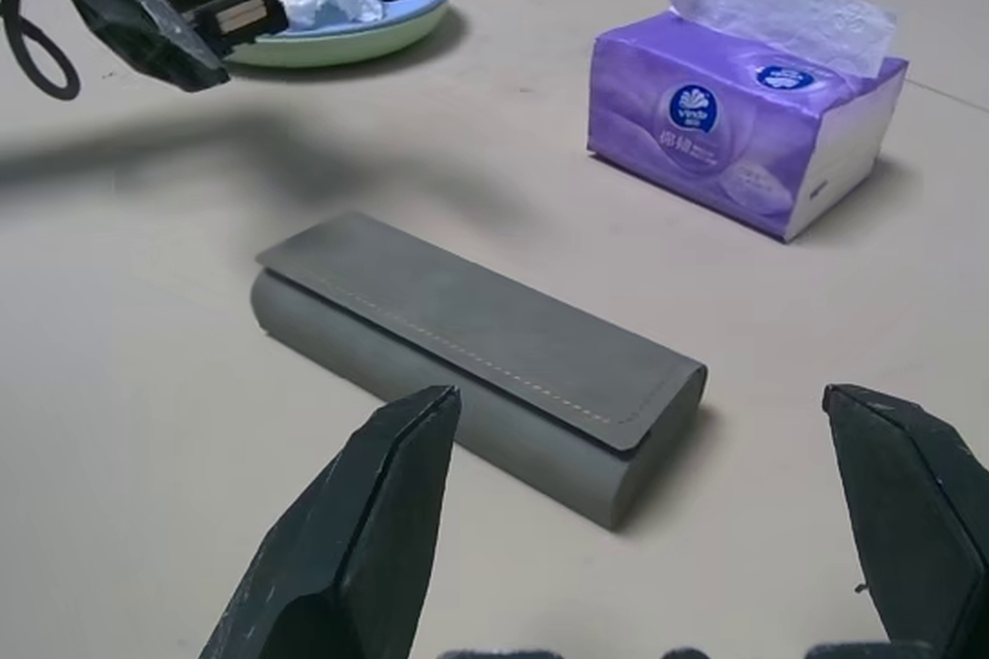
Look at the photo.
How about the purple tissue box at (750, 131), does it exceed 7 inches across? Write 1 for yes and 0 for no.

0

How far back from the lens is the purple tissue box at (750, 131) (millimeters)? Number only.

302

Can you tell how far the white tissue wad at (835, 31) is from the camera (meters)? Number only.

0.309

